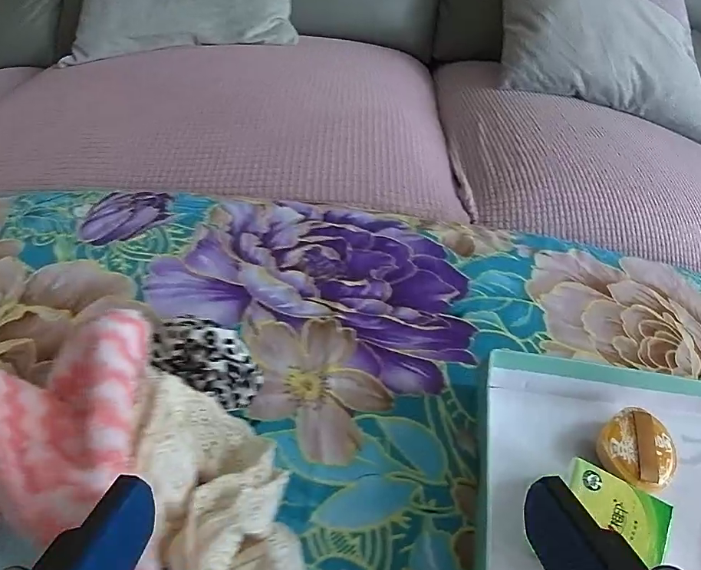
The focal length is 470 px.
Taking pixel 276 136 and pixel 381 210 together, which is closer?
pixel 381 210

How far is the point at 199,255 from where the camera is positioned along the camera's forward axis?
30.7cm

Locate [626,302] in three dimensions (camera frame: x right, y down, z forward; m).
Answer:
(0.209, 0.007, 0.313)

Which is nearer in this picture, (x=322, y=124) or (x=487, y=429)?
(x=487, y=429)

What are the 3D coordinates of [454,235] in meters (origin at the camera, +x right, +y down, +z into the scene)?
(0.078, -0.039, 0.349)

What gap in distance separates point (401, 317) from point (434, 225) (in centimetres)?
10.6

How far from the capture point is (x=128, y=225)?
325 mm

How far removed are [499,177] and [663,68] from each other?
0.461 meters

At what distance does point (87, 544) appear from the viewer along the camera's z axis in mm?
69

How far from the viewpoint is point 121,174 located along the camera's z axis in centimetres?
38.9

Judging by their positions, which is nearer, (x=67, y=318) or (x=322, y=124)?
(x=67, y=318)

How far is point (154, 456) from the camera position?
0.144 meters

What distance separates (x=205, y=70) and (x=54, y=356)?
0.464 meters

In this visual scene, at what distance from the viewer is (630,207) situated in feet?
1.415

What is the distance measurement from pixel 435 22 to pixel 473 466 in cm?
83.8

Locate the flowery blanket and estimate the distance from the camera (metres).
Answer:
(340,298), 0.288 metres

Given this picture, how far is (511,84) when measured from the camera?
64.0cm

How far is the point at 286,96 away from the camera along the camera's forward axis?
20.10 inches
